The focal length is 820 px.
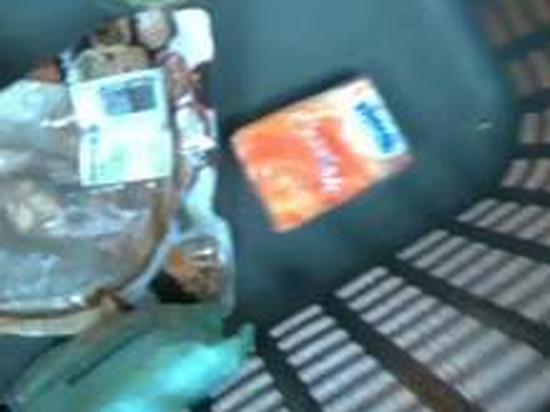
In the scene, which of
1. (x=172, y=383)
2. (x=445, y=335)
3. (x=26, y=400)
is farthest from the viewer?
(x=26, y=400)

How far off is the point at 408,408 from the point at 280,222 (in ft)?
0.50

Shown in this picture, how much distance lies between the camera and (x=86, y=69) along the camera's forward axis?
360 millimetres

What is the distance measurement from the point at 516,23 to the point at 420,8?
5.9cm

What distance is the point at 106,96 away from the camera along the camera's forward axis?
1.184 feet

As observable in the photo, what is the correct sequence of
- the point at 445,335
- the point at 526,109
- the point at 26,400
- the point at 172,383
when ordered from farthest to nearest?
the point at 526,109
the point at 26,400
the point at 172,383
the point at 445,335

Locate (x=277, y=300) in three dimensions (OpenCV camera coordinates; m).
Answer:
(0.003, 0.047, 0.416)

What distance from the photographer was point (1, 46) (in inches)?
15.89

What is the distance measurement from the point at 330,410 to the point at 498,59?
0.22 meters

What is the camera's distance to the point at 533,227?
0.34 metres

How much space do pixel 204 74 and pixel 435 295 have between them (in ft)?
0.47

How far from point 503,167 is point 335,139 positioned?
96 millimetres

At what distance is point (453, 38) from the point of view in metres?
0.43

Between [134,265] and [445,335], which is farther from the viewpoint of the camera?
[134,265]

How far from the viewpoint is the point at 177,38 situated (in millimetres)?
372

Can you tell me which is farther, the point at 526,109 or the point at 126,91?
the point at 526,109

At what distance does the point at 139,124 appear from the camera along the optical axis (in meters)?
0.37

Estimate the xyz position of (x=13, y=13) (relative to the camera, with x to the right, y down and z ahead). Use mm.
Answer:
(-119, -90, 404)

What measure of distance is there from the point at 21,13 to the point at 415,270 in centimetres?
22.0

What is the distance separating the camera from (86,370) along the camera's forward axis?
1.197ft

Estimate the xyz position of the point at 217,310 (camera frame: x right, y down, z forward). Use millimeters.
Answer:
(-26, 50, 411)

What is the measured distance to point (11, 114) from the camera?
35.7 cm

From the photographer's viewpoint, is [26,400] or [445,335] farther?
[26,400]
